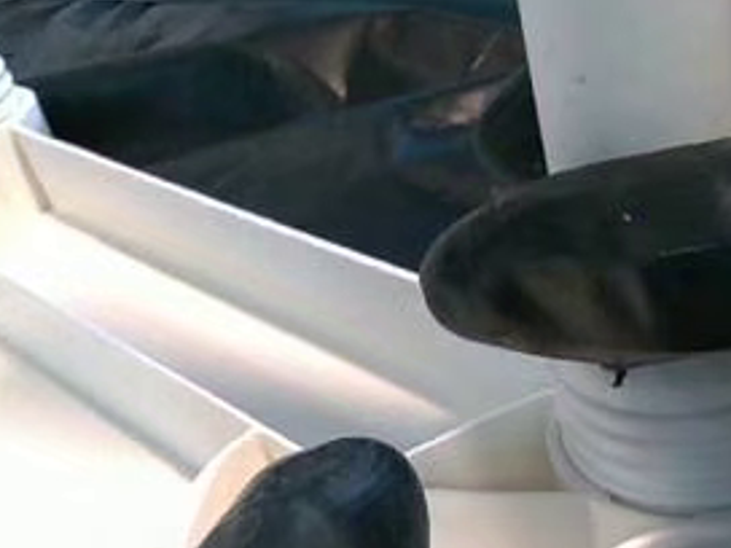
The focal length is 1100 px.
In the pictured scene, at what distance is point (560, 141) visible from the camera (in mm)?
135

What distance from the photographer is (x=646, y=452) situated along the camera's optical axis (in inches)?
5.53

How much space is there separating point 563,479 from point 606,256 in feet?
0.172

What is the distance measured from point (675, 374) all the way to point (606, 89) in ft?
0.118

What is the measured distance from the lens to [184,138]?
1.240ft

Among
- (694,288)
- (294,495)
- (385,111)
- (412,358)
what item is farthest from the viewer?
(385,111)

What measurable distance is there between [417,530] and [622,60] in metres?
0.057

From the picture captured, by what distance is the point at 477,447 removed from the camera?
167mm

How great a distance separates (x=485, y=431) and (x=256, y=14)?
291mm

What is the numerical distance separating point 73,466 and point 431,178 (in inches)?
4.49

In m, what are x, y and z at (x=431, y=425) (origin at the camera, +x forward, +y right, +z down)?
(0.211, 0.013, 0.029)

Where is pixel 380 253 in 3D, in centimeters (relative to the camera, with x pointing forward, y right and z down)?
(27.5, 0.4, -0.5)

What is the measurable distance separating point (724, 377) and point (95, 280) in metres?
0.207

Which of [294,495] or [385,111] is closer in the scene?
[294,495]

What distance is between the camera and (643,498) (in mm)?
145

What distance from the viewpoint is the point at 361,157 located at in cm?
30.8

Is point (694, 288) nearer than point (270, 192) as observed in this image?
Yes

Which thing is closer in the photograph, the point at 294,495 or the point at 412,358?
the point at 294,495

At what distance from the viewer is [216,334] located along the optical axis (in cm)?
26.1

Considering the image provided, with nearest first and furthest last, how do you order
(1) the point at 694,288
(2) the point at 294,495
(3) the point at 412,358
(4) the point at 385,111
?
(2) the point at 294,495 < (1) the point at 694,288 < (3) the point at 412,358 < (4) the point at 385,111

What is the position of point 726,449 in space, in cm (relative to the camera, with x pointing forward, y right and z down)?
(13.6, 4.7, 2.3)

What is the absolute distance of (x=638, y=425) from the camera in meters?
0.139

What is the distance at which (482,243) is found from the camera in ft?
0.419
